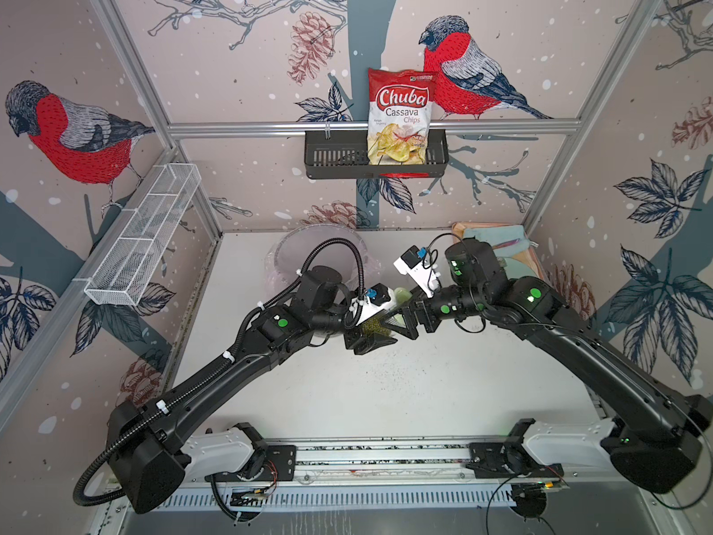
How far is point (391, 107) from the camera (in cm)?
86.6
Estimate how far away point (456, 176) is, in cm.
112.2
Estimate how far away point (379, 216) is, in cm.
124.5
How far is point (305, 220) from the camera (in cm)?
126.1
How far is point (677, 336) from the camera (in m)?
0.70
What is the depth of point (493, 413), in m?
0.83
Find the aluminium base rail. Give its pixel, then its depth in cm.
(407, 463), 75.5 cm
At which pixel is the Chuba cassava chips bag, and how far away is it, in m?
(399, 103), 0.860 m
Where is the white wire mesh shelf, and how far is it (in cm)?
(171, 190), 92.9 cm
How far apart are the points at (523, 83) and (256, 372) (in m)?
0.99
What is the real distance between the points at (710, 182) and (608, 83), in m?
0.39
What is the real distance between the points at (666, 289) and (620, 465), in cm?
48.3
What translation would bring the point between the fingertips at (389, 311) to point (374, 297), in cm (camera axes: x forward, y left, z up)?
-7.2, 3.6, 3.8
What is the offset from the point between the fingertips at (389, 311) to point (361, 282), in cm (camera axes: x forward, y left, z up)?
-7.2, 5.8, 6.3
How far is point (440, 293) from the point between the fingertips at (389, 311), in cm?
12.3
